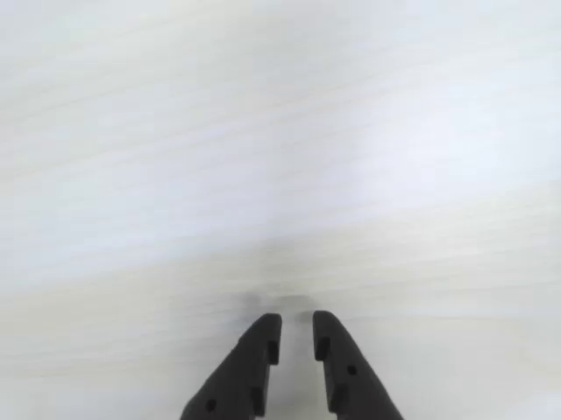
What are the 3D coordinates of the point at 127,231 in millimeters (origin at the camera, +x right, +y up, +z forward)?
(-59, -1, 141)

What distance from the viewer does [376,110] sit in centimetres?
12.3

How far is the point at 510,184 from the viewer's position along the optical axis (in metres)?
0.115

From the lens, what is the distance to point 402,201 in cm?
12.1

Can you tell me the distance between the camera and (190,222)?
0.136 meters

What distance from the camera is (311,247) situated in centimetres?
12.7

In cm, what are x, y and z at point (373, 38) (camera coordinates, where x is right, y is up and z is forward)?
(4.7, 7.7, 12.2)

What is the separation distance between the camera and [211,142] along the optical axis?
0.440 feet

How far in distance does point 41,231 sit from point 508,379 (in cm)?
21.2

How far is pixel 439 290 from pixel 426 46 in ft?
0.313

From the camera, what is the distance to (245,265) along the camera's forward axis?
132 millimetres

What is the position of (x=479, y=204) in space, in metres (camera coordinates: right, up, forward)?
(0.085, 0.010, 0.117)

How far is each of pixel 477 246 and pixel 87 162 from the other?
0.561ft

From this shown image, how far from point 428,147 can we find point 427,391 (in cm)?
9.6

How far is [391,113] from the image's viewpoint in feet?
0.399

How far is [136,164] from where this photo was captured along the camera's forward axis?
0.140 meters

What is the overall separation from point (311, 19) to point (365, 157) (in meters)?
0.062
